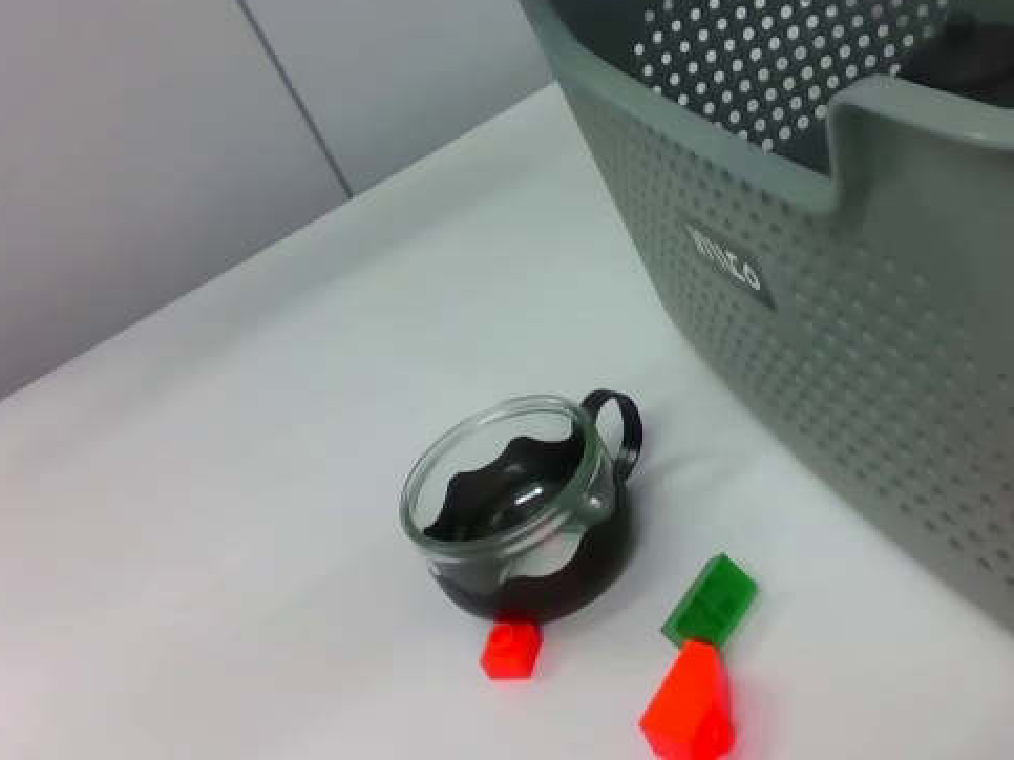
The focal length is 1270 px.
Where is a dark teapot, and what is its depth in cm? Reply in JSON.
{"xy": [983, 61], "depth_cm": 52.6}
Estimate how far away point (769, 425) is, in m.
0.448
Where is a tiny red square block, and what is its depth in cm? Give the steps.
Position in the image: (513, 643)
Edges: (483, 651), (538, 651)
Span in the image = 538 - 483 = 55 px
Real span ~ 1.8 cm
Distance from the camera = focal length * real span / span in the image = 1270 * 1.8 / 55 = 41.6 cm
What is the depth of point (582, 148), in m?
0.735
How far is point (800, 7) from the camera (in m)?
0.562
